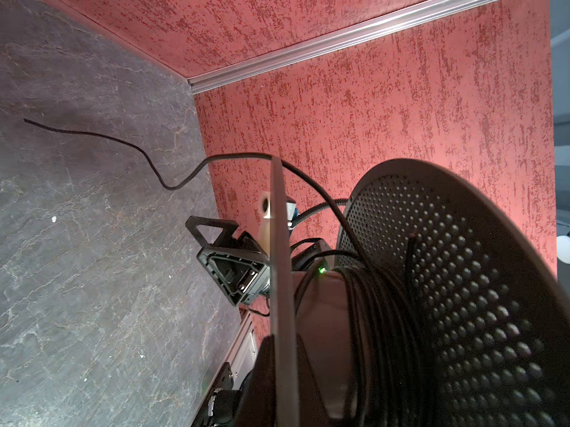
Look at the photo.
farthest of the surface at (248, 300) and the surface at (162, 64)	The surface at (162, 64).
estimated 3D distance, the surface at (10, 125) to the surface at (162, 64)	40.1 centimetres.
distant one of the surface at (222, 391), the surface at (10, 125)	The surface at (222, 391).
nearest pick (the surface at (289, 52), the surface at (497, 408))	The surface at (497, 408).
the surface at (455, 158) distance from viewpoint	67.9 centimetres.
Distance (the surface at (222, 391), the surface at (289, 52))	84.3 centimetres.
